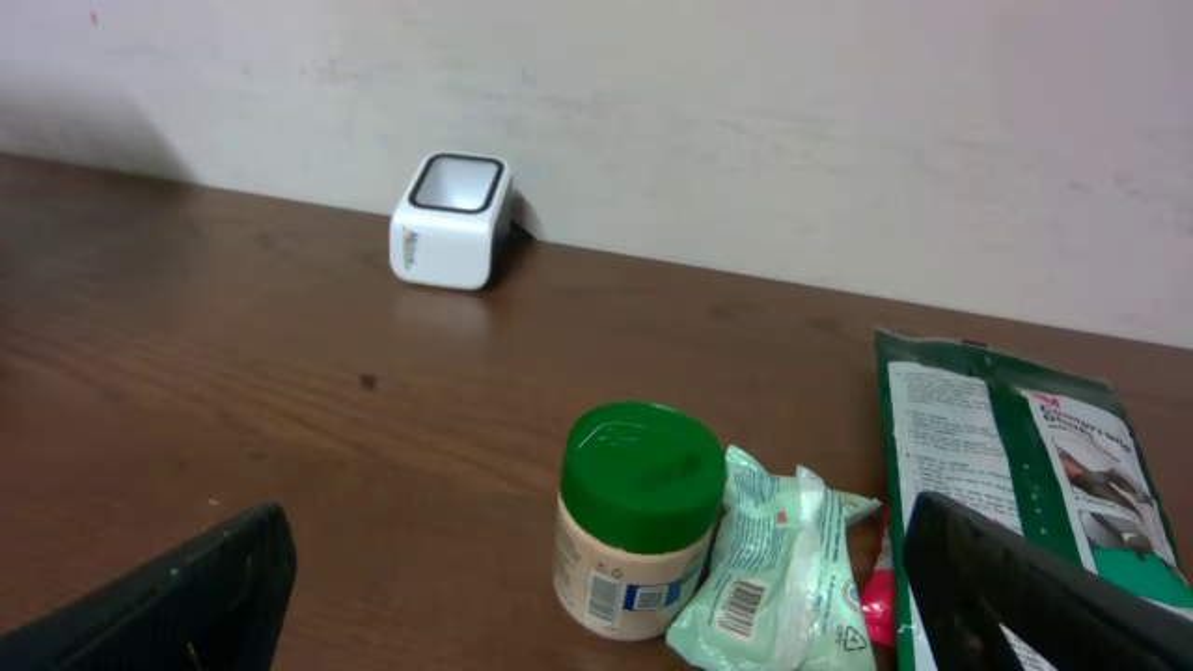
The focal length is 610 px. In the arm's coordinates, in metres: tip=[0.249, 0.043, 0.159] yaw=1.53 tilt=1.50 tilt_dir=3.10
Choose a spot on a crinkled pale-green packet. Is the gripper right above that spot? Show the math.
Crinkled pale-green packet: pixel (772, 614)
Spot straight below the gripper: below the picture
Error right in the picture: about 0.082 m
Error up in the picture: about 0.095 m
Picture right, in the arm's axes = (cos(yaw), sin(yaw)) = (cos(1.53), sin(1.53)) = (0.041, 0.999)
Picture up, in the arm's axes = (-sin(yaw), cos(yaw)) = (-0.999, 0.041)
Move = error right * picture right + error up * picture up = 0.082 * (0.041, 0.999) + 0.095 * (-0.999, 0.041) = (-0.092, 0.086) m
Goal = tip + move = (0.249, 0.043) + (-0.092, 0.086) = (0.157, 0.129) m
Distance to move = sqrt((-0.092)^2 + 0.086^2) = 0.126 m
Lined up (within 0.02 m)? 0.126 >= 0.02, so no
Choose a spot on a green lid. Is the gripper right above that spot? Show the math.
Green lid: pixel (644, 459)
Spot straight below the gripper: below the picture
Error right in the picture: about 0.024 m
Error up in the picture: about 0.119 m
Picture right, in the arm's axes = (cos(yaw), sin(yaw)) = (cos(1.53), sin(1.53)) = (0.041, 0.999)
Picture up, in the arm's axes = (-sin(yaw), cos(yaw)) = (-0.999, 0.041)
Move = error right * picture right + error up * picture up = 0.024 * (0.041, 0.999) + 0.119 * (-0.999, 0.041) = (-0.118, 0.029) m
Goal = tip + move = (0.249, 0.043) + (-0.118, 0.029) = (0.131, 0.072) m
Distance to move = sqrt((-0.118)^2 + 0.029^2) = 0.122 m
Lined up (within 0.02 m)? 0.122 >= 0.02, so no
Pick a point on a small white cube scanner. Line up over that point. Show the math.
Small white cube scanner: pixel (450, 224)
Spot straight below the gripper: below the picture
Error right in the picture: about -0.115 m
Error up in the picture: about 0.417 m
Picture right, in the arm's axes = (cos(yaw), sin(yaw)) = (cos(1.53), sin(1.53)) = (0.041, 0.999)
Picture up, in the arm's axes = (-sin(yaw), cos(yaw)) = (-0.999, 0.041)
Move = error right * picture right + error up * picture up = -0.115 * (0.041, 0.999) + 0.417 * (-0.999, 0.041) = (-0.421, -0.098) m
Goal = tip + move = (0.249, 0.043) + (-0.421, -0.098) = (-0.172, -0.055) m
Distance to move = sqrt((-0.421)^2 + (-0.098)^2) = 0.432 m
Lined up before moving (within 0.02 m)? 0.432 >= 0.02, so no
